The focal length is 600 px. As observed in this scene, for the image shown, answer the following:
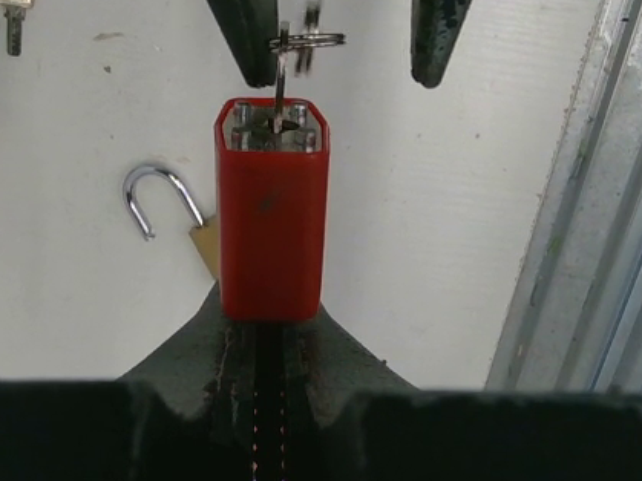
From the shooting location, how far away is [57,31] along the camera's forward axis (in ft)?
0.939

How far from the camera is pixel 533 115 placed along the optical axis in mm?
306

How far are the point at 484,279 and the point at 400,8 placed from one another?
0.153 metres

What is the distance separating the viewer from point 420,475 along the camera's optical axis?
0.106 ft

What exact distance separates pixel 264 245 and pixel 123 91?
0.236 m

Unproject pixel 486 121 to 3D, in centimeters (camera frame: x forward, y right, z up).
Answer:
(30.6, 8.3, 6.0)

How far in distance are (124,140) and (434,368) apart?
22.0 cm

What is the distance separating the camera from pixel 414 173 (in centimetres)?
31.7

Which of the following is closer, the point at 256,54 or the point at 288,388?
the point at 288,388

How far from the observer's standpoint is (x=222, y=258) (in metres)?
0.099

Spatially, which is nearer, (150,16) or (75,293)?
(150,16)

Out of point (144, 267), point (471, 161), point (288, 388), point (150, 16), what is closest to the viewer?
point (288, 388)

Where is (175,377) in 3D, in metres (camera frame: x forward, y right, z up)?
(0.079, -0.019, -0.018)

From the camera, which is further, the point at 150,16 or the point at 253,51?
the point at 150,16

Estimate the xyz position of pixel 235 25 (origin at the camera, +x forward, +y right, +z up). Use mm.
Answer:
(99, -14, 36)

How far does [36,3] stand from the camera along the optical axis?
281 millimetres

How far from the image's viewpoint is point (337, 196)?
0.322 metres

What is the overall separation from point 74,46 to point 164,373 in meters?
0.260

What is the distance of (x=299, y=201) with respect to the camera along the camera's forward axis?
9.4 cm

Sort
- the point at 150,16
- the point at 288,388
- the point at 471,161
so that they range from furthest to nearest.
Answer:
the point at 471,161
the point at 150,16
the point at 288,388

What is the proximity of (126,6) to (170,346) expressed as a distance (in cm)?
24.2

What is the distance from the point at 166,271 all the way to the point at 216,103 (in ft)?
0.336

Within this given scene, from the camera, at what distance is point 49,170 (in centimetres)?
31.5
